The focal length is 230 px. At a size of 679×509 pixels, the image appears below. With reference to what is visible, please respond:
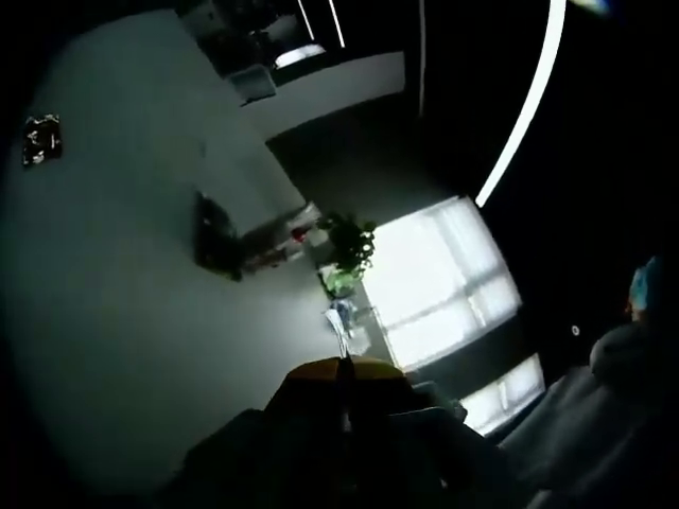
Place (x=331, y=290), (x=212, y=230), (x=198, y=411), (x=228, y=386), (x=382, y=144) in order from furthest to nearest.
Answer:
(x=382, y=144) → (x=331, y=290) → (x=212, y=230) → (x=228, y=386) → (x=198, y=411)

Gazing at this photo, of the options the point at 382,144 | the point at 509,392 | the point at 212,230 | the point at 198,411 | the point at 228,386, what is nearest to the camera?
the point at 198,411

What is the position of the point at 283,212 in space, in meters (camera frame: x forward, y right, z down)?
(0.921, -0.253, -0.178)

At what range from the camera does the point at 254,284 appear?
442mm

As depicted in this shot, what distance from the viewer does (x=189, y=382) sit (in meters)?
0.178

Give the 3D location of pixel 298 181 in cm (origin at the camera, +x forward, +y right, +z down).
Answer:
(306.9, -64.4, -104.1)

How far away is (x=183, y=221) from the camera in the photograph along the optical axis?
279mm

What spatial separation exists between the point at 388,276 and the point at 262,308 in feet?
7.583

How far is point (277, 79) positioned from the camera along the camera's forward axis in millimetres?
2038

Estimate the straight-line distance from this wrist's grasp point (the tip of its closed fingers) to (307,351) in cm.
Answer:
48.7

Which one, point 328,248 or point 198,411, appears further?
point 328,248

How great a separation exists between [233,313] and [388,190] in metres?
2.824

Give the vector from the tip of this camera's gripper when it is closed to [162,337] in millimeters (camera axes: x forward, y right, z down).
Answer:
(49, -194, 40)

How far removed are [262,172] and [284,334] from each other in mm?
641

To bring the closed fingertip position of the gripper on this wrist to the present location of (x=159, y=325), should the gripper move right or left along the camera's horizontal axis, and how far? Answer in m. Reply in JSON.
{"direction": "left", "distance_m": 0.199}

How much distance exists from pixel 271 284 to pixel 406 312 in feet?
7.323

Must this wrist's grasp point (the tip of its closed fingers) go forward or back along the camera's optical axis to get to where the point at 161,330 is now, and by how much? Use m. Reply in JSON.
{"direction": "forward", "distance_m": 0.052}

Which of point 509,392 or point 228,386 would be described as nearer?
point 228,386

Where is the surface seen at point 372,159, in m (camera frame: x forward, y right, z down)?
(3.038, 0.423, -1.372)

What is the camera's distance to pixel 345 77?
2.176 metres

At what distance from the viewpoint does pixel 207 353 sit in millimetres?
232

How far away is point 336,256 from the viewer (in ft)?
3.882

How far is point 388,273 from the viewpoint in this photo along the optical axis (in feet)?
8.668

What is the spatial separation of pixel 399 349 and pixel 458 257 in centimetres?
133.9

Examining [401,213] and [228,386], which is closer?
[228,386]

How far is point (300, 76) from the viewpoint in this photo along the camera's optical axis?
1.988 meters

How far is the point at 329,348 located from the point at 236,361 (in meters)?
0.526
